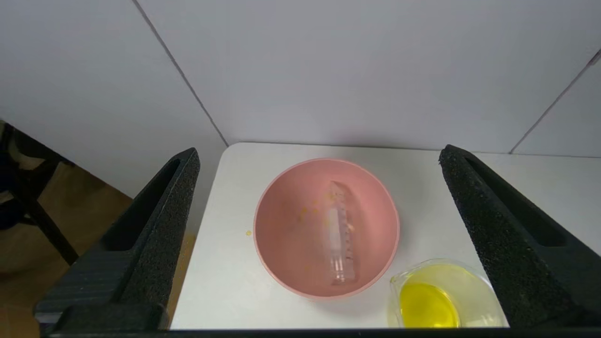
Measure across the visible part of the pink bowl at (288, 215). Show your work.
Physical size ≈ 15.0 cm
Edge pixels: (253, 231), (399, 225)
Apparent size = √((399 - 253)² + (231 - 225)²) = 146 px
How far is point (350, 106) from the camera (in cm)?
35.8
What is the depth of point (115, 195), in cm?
134.7
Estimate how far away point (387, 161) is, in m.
0.422
